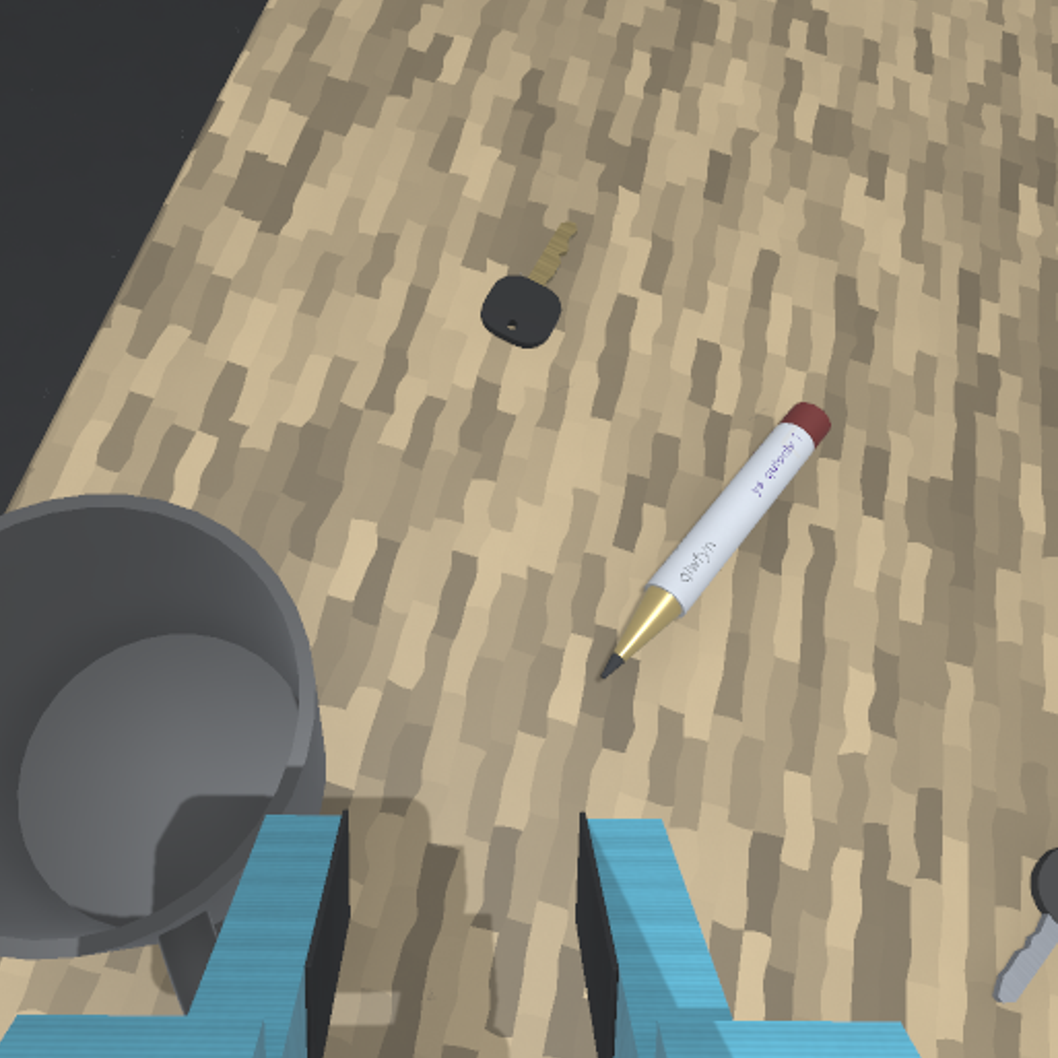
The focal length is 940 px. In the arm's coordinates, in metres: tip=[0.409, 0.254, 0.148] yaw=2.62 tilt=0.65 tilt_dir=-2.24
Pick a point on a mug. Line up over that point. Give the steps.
Mug: pixel (97, 731)
Spot straight below the gripper: (396, 893)
Error right in the image ≈ -0.086 m
Error up in the image ≈ 0.041 m
Image right, in the arm's axes = (cos(yaw), sin(yaw)) = (cos(2.62), sin(2.62)) = (-0.867, 0.498)
Image up, in the arm's axes = (-sin(yaw), cos(yaw)) = (-0.498, -0.867)
Move = error right · image right + error up · image up = -0.086 · (-0.867, 0.498) + 0.041 · (-0.498, -0.867) = (0.054, -0.078) m
Goal = tip + move = (0.409, 0.254) + (0.054, -0.078) = (0.463, 0.176) m
Length of the move = √(0.054² + (-0.078)²) = 0.095 m
Already lined up (within 0.02 m)? 0.095 ≥ 0.02, so no
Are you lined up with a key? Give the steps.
Key: pixel (1042, 935)
Spot straight below the gripper: (396, 893)
Error right in the image ≈ 0.188 m
Error up in the image ≈ -0.010 m
Image right, in the arm's axes = (cos(yaw), sin(yaw)) = (cos(2.62), sin(2.62)) = (-0.867, 0.498)
Image up, in the arm's axes = (-sin(yaw), cos(yaw)) = (-0.498, -0.867)
Move = error right · image right + error up · image up = 0.188 · (-0.867, 0.498) + (-0.010) · (-0.498, -0.867) = (-0.158, 0.102) m
Goal = tip + move = (0.409, 0.254) + (-0.158, 0.102) = (0.251, 0.356) m
Length of the move = √((-0.158)² + 0.102²) = 0.188 m
Lined up (within 0.02 m)? 0.188 ≥ 0.02, so no
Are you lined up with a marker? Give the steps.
Marker: pixel (722, 529)
Spot straight below the gripper: (396, 893)
Error right in the image ≈ 0.099 m
Error up in the image ≈ 0.107 m
Image right, in the arm's axes = (cos(yaw), sin(yaw)) = (cos(2.62), sin(2.62)) = (-0.867, 0.498)
Image up, in the arm's axes = (-sin(yaw), cos(yaw)) = (-0.498, -0.867)
Move = error right · image right + error up · image up = 0.099 · (-0.867, 0.498) + 0.107 · (-0.498, -0.867) = (-0.139, -0.043) m
Goal = tip + move = (0.409, 0.254) + (-0.139, -0.043) = (0.270, 0.211) m
Length of the move = √((-0.139)² + (-0.043)²) = 0.145 m
Lined up (within 0.02 m)? 0.145 ≥ 0.02, so no
